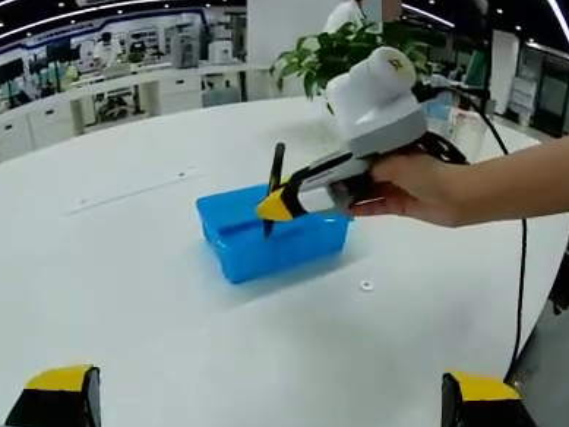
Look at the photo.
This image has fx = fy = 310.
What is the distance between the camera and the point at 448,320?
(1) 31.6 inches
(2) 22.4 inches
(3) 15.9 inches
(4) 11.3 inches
(4) 11.3 inches
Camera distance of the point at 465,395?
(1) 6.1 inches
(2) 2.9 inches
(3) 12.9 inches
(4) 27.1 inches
(2) 2.9 inches
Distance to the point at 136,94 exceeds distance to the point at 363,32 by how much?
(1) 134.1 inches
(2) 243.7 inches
(1) 134.1 inches
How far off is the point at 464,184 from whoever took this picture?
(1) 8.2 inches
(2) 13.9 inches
(1) 8.2 inches
